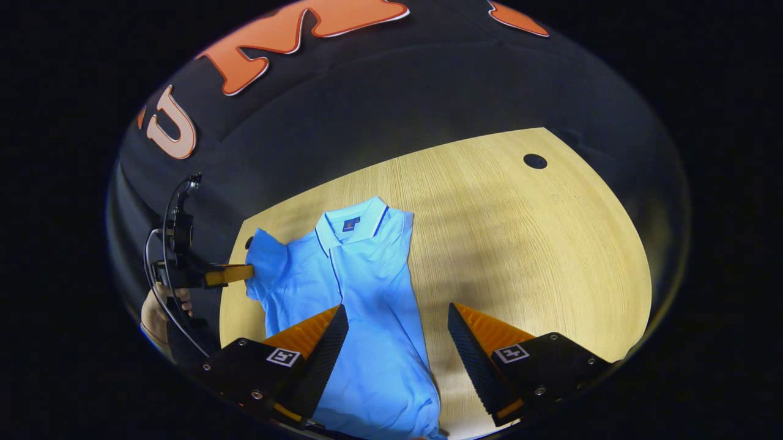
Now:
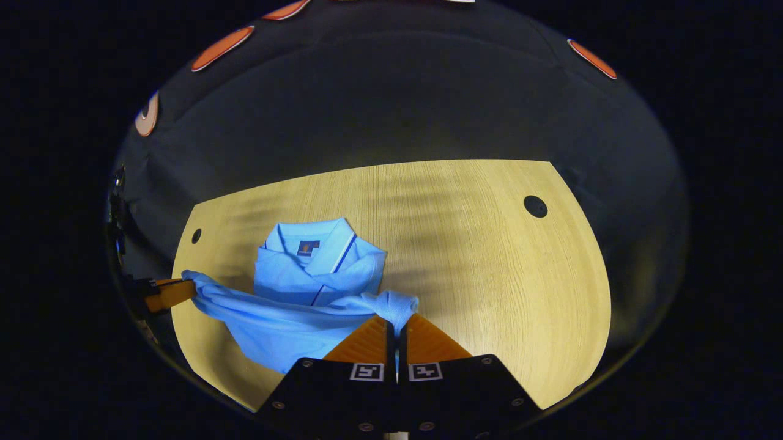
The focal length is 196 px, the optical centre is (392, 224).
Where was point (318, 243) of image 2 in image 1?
[359, 219]
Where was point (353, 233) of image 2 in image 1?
[386, 205]
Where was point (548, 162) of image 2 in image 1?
[542, 128]
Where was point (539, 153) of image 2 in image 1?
[531, 121]
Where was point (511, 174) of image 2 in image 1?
[509, 141]
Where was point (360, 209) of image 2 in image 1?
[389, 189]
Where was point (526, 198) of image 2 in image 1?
[525, 156]
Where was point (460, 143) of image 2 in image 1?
[456, 124]
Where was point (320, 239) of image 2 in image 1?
[360, 215]
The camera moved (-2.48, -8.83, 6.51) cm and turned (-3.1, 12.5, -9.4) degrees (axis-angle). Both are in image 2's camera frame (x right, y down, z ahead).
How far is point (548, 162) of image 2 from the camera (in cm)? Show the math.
Same point in image 1: (542, 128)
Lens distortion: too large to triangulate
Depth by eye ≈ 37.8 cm
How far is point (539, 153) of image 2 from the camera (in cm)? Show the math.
Same point in image 1: (531, 121)
Lens distortion: too large to triangulate
Depth by eye ≈ 34.3 cm
